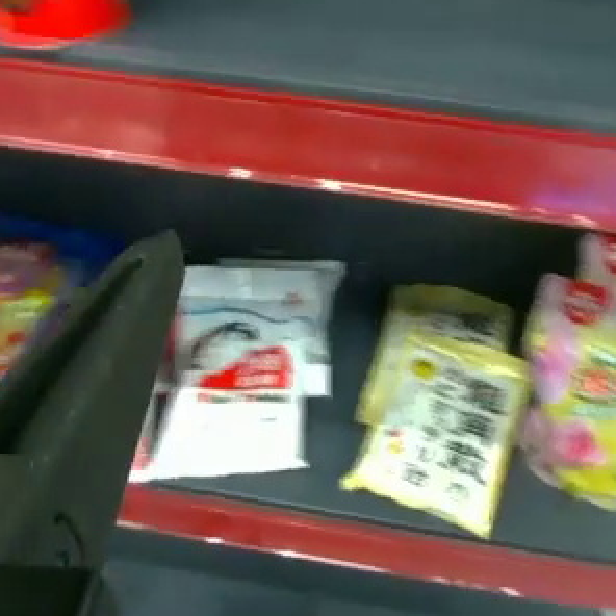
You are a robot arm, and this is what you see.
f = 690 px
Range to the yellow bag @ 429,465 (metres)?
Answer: 0.629 metres
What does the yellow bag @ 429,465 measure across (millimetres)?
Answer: 122 millimetres
